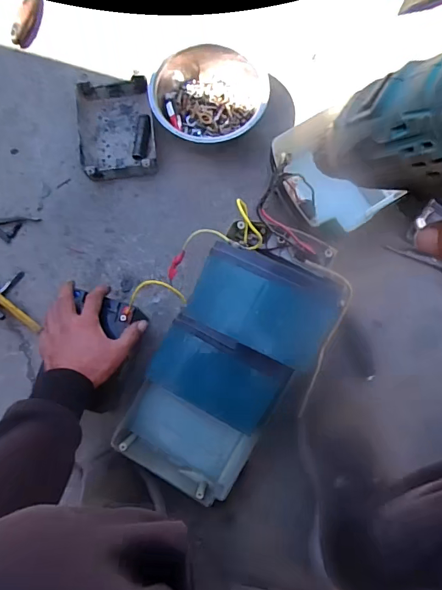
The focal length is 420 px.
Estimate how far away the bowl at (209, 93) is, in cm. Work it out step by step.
Edge pixels: (147, 93), (270, 93)
Actual span ≈ 20.1 cm
Apparent span = 270 − 147 = 123 px
Distance from the camera = focal length × actual span ÷ apparent span = 420 × 20.1 ÷ 123 = 68.6 cm
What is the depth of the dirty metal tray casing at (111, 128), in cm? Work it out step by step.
Edge pixels: (116, 81), (116, 178)
Actual span ≈ 16.4 cm
Apparent span = 178 − 81 = 97 px
Distance from the camera = focal length × actual span ÷ apparent span = 420 × 16.4 ÷ 97 = 71.0 cm
